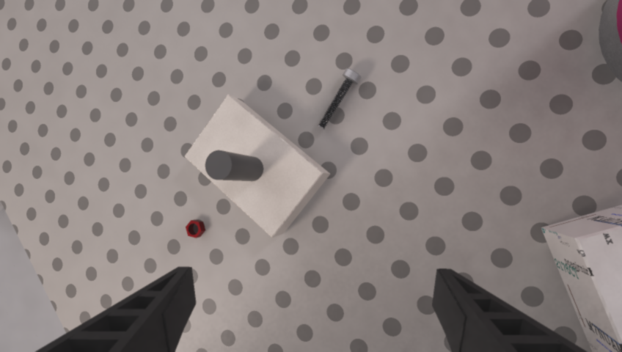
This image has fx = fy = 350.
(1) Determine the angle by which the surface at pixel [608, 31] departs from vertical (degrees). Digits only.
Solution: 0
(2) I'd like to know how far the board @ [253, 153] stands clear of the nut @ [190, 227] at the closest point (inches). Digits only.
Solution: 1
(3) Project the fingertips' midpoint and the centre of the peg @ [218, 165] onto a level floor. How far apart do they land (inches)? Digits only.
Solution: 3
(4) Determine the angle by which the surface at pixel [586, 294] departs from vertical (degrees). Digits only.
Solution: 0
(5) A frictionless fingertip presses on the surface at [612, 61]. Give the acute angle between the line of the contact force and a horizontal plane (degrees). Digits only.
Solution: 0
